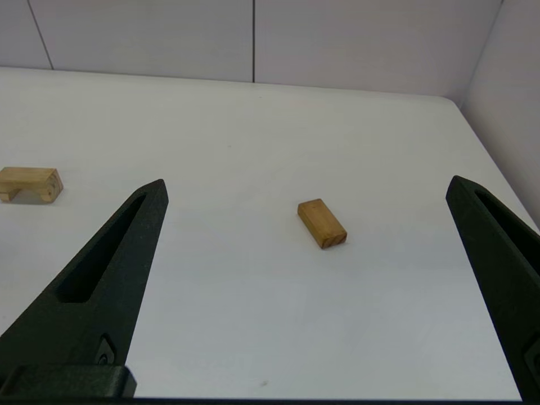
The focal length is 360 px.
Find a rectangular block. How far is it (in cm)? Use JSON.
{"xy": [322, 223], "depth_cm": 36.8}
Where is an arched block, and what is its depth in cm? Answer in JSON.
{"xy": [26, 183], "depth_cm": 38.3}
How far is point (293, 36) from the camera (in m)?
0.583
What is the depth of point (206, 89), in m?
0.652
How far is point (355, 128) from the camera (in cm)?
56.2
